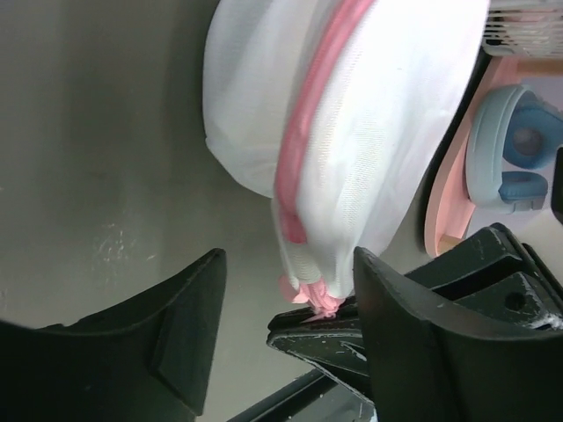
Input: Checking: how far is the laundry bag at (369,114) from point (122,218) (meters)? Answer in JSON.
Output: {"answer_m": 0.124}
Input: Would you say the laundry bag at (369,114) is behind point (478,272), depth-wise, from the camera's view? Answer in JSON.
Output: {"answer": false}
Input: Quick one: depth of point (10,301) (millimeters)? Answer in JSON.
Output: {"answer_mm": 141}
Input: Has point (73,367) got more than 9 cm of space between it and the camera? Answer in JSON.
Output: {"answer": false}
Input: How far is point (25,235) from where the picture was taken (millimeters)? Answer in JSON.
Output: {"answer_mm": 140}
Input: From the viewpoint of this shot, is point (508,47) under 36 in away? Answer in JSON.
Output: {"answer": true}
